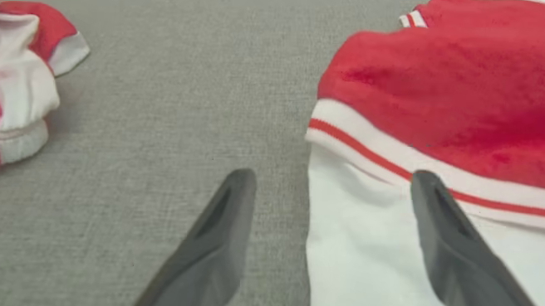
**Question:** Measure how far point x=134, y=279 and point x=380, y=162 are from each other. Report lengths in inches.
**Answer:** roughly 3.8 in

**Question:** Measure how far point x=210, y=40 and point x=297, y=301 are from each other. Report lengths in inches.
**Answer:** roughly 7.3 in

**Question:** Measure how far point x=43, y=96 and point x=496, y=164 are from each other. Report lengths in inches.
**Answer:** roughly 7.7 in

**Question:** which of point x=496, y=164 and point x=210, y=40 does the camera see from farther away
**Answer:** point x=210, y=40

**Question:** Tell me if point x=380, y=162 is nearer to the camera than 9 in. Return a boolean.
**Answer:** true

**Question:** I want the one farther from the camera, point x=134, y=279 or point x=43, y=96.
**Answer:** point x=43, y=96

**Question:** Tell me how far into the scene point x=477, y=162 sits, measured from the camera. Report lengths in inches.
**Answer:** roughly 6.0 in

